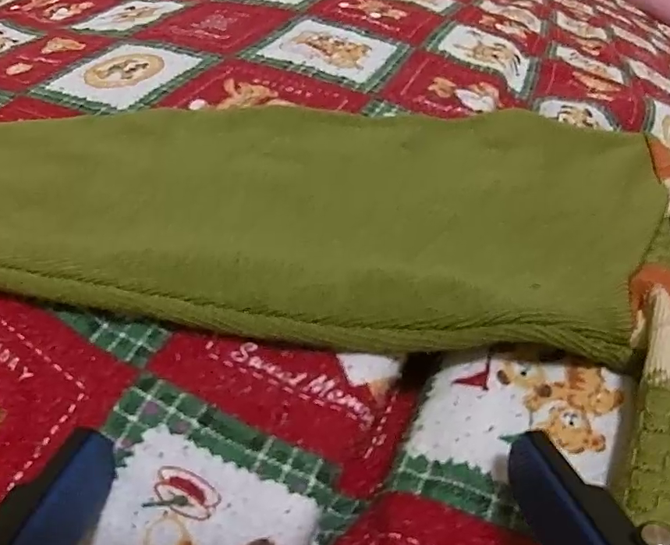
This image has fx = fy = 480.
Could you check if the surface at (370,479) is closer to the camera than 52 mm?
No
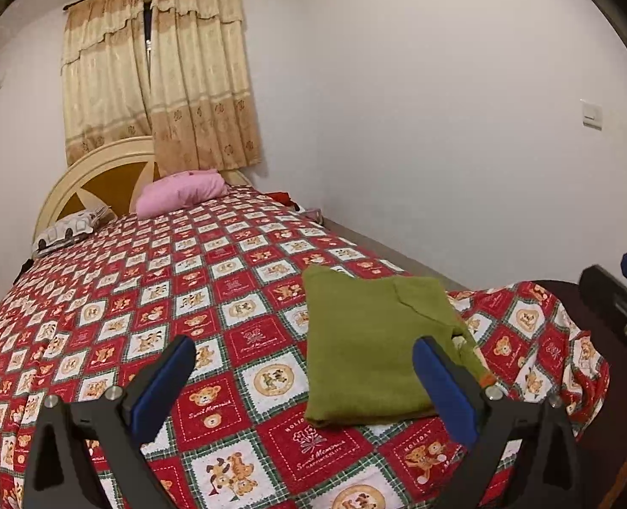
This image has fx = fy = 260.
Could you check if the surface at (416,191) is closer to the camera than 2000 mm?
Yes
